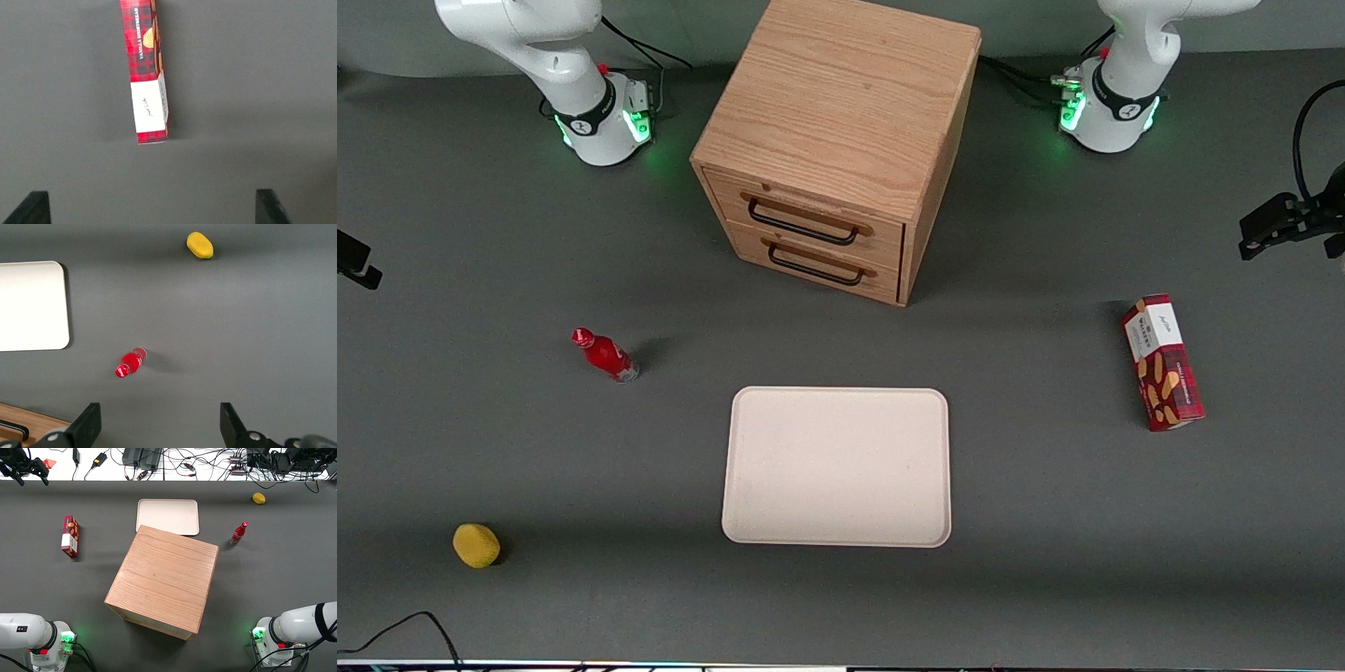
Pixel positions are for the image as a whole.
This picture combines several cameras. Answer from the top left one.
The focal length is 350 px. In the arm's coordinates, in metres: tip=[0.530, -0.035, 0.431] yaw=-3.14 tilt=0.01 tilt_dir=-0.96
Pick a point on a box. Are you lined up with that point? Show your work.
Box: at (145, 65)
Where the gripper would land: (169, 70)
Offset right in the picture ≈ -0.030 m
Offset up in the picture ≈ 0.020 m
Picture right, in the arm's axes = (cos(yaw), sin(yaw)) = (cos(-3.14), sin(-3.14)) = (-1.000, -0.002)
Picture up, in the arm's axes = (-sin(yaw), cos(yaw)) = (0.002, -1.000)
Move = offset right × picture right + offset up × picture up = -0.030 × (-1.000, -0.002) + 0.020 × (0.002, -1.000) = (0.030, -0.020) m
Target = tip + move = (0.530, -0.035) + (0.030, -0.020) = (0.560, -0.055) m
Length of the move = √(0.030² + (-0.020)²) = 0.036 m
Lined up (within 0.02 m)? 0.036 ≥ 0.02, so no
